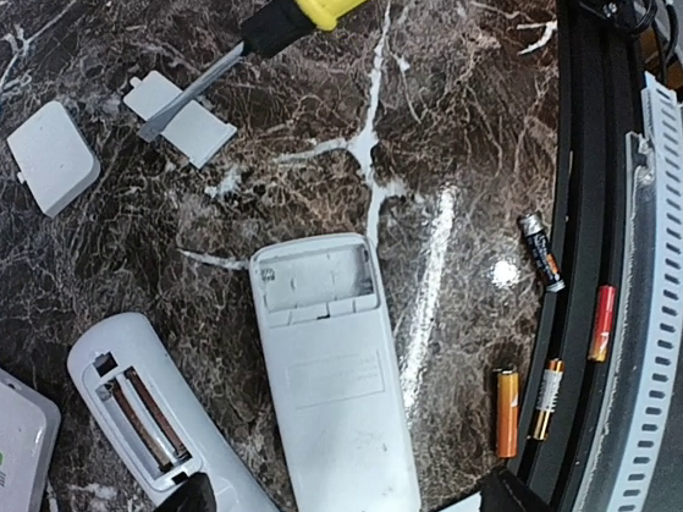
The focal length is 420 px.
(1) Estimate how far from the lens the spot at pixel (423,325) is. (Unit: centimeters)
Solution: 19.2cm
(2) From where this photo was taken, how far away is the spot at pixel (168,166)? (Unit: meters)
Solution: 0.186m
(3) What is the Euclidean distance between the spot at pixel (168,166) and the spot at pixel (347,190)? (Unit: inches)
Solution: 3.4in
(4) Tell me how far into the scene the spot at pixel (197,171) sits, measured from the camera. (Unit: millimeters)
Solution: 188mm
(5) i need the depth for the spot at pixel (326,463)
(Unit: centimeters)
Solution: 15.9cm
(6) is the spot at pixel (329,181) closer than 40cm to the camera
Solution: yep
